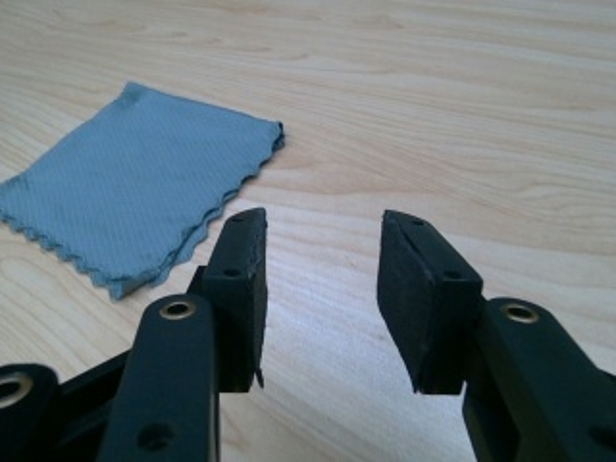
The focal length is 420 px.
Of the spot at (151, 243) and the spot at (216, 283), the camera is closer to the spot at (216, 283).
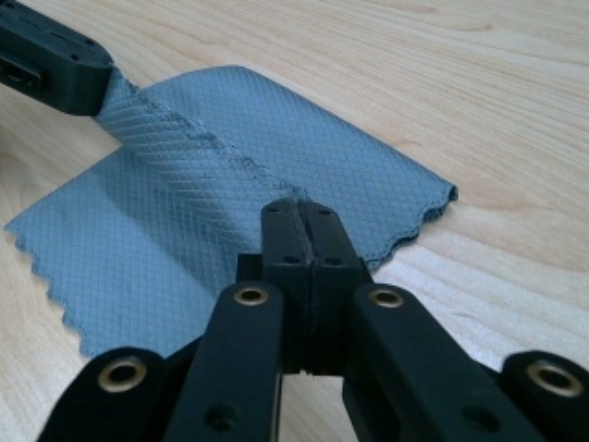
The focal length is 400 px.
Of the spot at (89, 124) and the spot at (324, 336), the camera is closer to the spot at (324, 336).
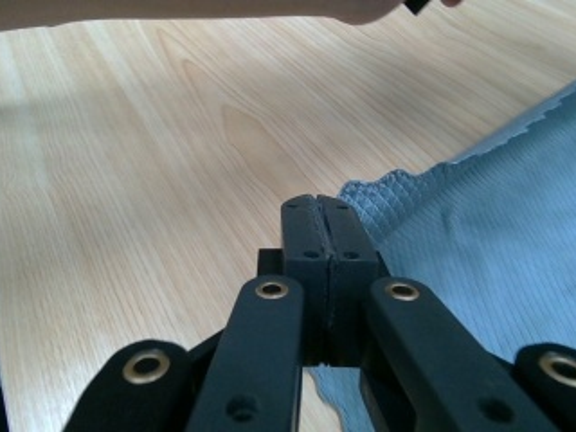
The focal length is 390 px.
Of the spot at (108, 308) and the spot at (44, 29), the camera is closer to the spot at (108, 308).
